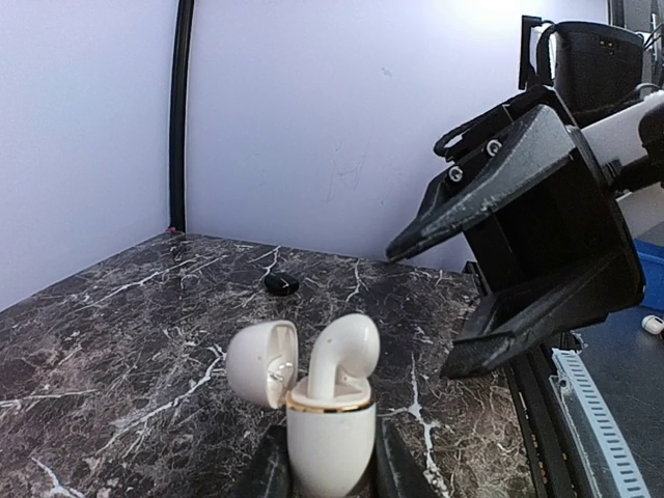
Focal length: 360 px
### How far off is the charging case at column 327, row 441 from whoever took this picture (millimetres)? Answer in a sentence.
The charging case at column 327, row 441 lies at roughly 70 millimetres from the camera.

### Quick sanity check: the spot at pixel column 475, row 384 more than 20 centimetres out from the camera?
Yes.

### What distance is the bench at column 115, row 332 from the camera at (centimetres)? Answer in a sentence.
The depth of the bench at column 115, row 332 is 39.8 centimetres.

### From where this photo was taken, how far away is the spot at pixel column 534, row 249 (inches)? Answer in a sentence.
The distance from the camera to the spot at pixel column 534, row 249 is 5.3 inches.

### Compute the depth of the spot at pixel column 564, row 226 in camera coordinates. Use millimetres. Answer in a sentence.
The estimated depth of the spot at pixel column 564, row 226 from the camera is 118 millimetres.

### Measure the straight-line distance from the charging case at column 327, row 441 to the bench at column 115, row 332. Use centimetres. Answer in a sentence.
The distance of the charging case at column 327, row 441 from the bench at column 115, row 332 is about 42.9 centimetres.

